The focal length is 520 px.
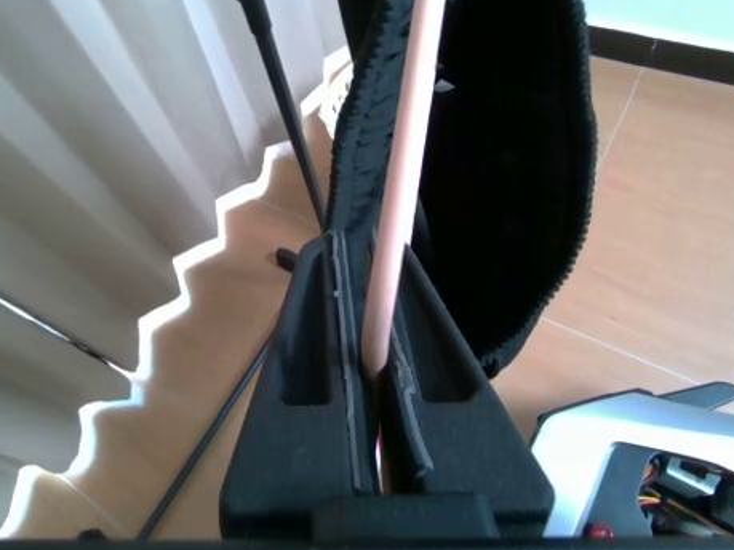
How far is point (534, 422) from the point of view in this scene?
1.09m

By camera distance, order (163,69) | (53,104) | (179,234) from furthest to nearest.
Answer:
(179,234), (163,69), (53,104)

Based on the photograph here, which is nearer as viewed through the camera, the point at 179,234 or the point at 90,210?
the point at 90,210

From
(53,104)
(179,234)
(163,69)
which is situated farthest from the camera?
(179,234)

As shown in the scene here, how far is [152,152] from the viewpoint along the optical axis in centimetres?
110.2

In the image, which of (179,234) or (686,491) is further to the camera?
(179,234)

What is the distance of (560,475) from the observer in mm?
820

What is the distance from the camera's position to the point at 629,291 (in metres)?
1.20

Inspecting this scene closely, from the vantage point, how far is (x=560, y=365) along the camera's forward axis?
1.15 m

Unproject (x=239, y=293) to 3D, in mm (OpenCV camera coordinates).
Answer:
(-334, 49, 1339)

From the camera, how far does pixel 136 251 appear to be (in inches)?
46.12

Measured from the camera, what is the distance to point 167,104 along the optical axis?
1088 millimetres

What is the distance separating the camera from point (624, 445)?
827 mm

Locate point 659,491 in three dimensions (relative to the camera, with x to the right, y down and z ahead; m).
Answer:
(0.465, 0.347, 0.877)

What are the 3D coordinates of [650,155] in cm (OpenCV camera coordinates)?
(70.2, -29.8, 136.6)

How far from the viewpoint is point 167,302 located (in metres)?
1.33

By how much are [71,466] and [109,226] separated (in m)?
0.59

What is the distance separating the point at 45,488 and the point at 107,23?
102.3 cm

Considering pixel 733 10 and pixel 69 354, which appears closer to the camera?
pixel 69 354

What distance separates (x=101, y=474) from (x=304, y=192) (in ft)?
2.89

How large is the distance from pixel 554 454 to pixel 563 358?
0.35m

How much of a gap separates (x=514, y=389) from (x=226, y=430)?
0.64 meters

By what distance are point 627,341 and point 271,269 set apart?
0.84m
